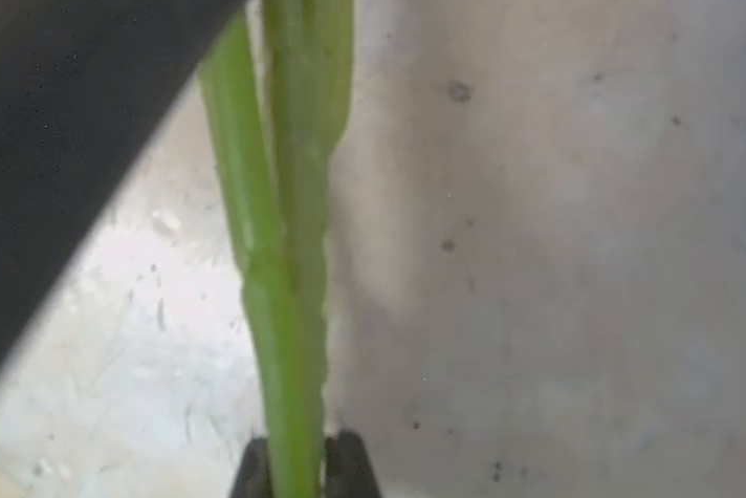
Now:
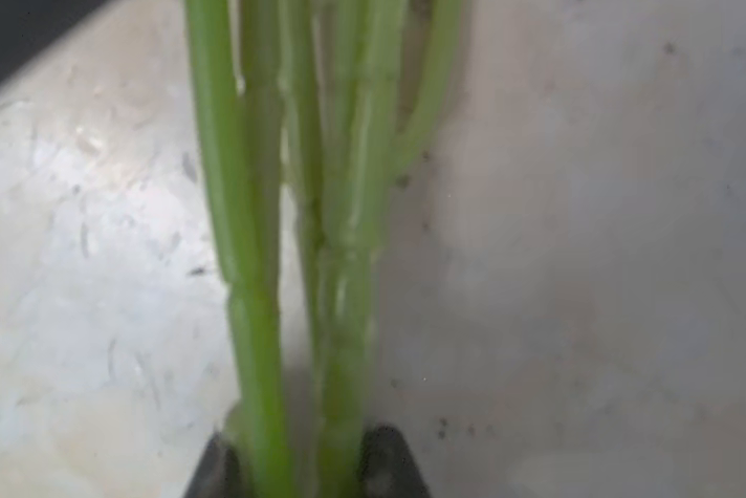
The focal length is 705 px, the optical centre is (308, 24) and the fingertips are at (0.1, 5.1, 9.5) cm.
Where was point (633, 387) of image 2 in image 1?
[666, 422]
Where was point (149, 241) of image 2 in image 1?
[221, 312]
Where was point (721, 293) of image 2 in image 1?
[738, 331]
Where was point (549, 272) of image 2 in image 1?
[584, 320]
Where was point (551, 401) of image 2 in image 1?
[594, 439]
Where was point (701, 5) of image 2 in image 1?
[700, 82]
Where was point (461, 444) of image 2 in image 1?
[515, 484]
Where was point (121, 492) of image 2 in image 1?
out of view
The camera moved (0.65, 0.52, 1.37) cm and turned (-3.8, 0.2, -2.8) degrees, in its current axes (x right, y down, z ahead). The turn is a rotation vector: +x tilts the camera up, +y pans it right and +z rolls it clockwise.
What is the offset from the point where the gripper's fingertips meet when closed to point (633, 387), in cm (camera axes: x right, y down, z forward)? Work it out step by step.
In image 1: (666, 422)
Lens distortion: small
Without the rotation = (666, 422) rotated by (3.8, -0.2, 2.8) degrees = (633, 378)
Shift in y = 378 - 387 = -9 px, too small to triangulate
Depth by eye ≈ 8.7 cm
Right of the camera ≈ 4.0 cm
Down from the camera ≈ 4.1 cm
From the fingertips = (right, down, depth) - fingertips = (4.0, 4.1, 8.7) - (0.1, 5.1, 9.5) = (3.9, -1.0, -0.8) cm
Between the fingers? maybe
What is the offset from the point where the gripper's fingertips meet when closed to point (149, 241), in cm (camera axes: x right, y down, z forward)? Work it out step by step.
In image 1: (221, 312)
Lens distortion: small
Without the rotation = (221, 312) rotated by (3.8, -0.2, 2.8) degrees = (208, 254)
Shift in x = 208 - 149 = 59 px
Pixels from centre = 208 - 308 = -100 px
Depth = (focal length * move right - pixels from centre * move ahead) / shift = (705 * 0.65 - (-100) * 1.37) / 59 = (458.25 - (-137)) / 59 = 595.25 / 59 = 10.1 cm
Right of the camera ≈ -2.3 cm
Down from the camera ≈ 2.9 cm
From the fingertips = (right, down, depth) - fingertips = (-2.3, 2.9, 10.1) - (0.1, 5.1, 9.5) = (-2.4, -2.2, 0.6) cm
Between the fingers? maybe
